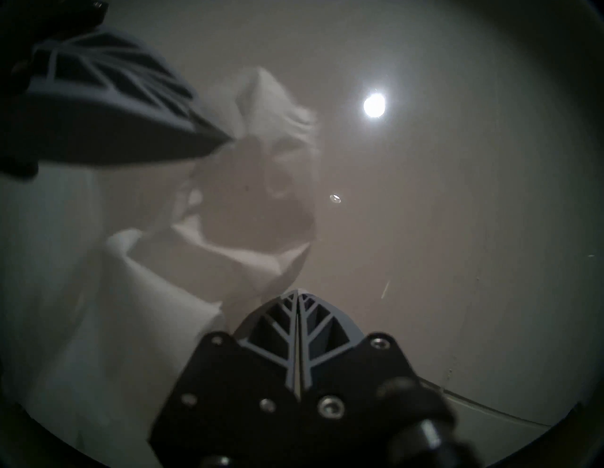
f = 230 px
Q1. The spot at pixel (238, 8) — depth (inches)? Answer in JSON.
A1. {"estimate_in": 12.2}

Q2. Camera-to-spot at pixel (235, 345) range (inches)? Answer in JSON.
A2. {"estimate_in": 2.6}

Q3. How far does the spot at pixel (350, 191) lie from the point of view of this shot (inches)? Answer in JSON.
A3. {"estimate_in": 7.3}

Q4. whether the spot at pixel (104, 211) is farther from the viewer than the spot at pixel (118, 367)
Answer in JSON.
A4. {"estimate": true}

